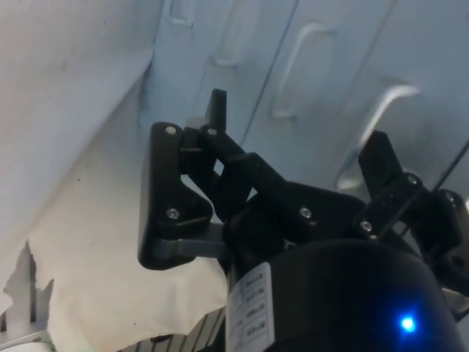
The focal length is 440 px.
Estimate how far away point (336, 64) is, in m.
0.28
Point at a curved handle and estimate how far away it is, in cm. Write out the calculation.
Location: (306, 67)
Opposite edges: (286, 118), (323, 26)
Span in the image = sqrt((323 - 286)**2 + (118 - 26)**2) = 99 px
Physical span ~ 6.7 cm
Distance from the camera = focal length * physical span / span in the image = 440 * 6.7 / 99 = 29.8 cm
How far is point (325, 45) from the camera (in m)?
0.29
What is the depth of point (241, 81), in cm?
36.2
